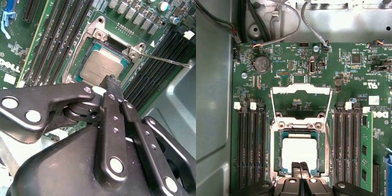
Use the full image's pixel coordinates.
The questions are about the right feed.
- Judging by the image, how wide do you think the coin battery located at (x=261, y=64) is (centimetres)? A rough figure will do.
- 2 centimetres
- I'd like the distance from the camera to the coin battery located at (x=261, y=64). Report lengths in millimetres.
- 209 millimetres
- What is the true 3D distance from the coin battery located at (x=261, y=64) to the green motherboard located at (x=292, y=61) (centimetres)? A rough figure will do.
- 4 centimetres
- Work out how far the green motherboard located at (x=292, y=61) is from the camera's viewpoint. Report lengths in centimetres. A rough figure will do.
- 21 centimetres
